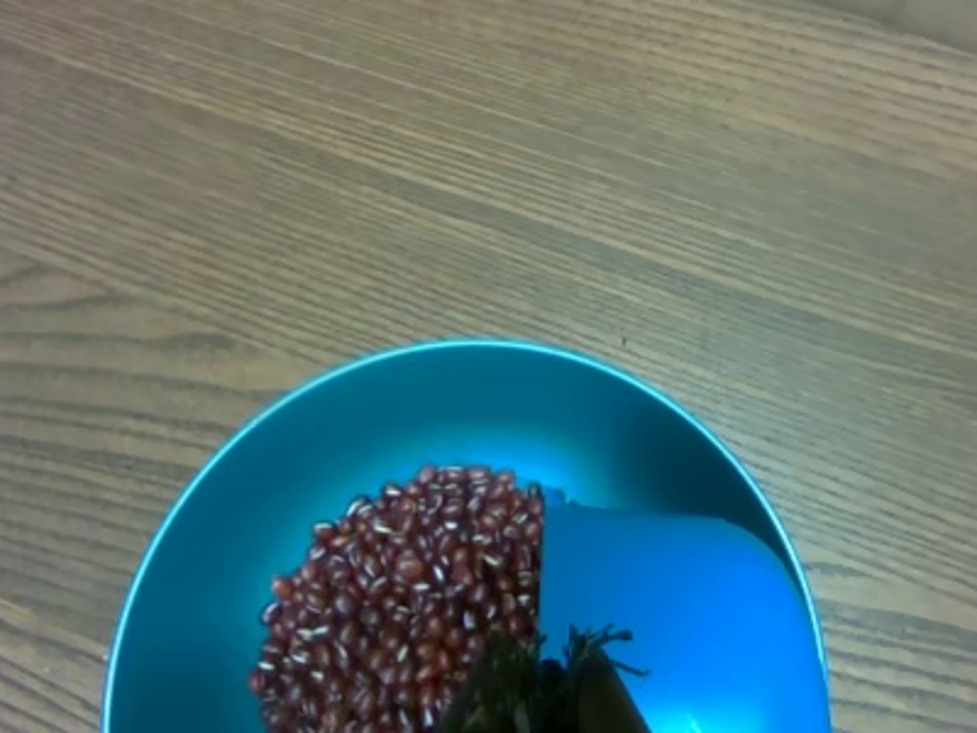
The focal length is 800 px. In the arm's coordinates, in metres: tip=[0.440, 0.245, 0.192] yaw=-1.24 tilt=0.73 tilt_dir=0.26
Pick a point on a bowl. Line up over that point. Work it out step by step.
Bowl: pixel (533, 409)
Where the gripper would land: (528, 651)
Gap right in the picture ≈ -0.002 m
Gap up in the picture ≈ 0.069 m
Picture right, in the arm's axes = (cos(yaw), sin(yaw)) = (cos(-1.24), sin(-1.24)) = (0.325, -0.946)
Picture up, in the arm's axes = (-sin(yaw), cos(yaw)) = (0.946, 0.325)
Move = gap right * picture right + gap up * picture up = -0.002 * (0.325, -0.946) + 0.069 * (0.946, 0.325) = (0.065, 0.024) m
Goal = tip + move = (0.440, 0.245) + (0.065, 0.024) = (0.505, 0.269) m
Distance to move = sqrt(0.065^2 + 0.024^2) = 0.069 m
Lined up to begin with (within 0.02 m)? 0.069 >= 0.02, so no
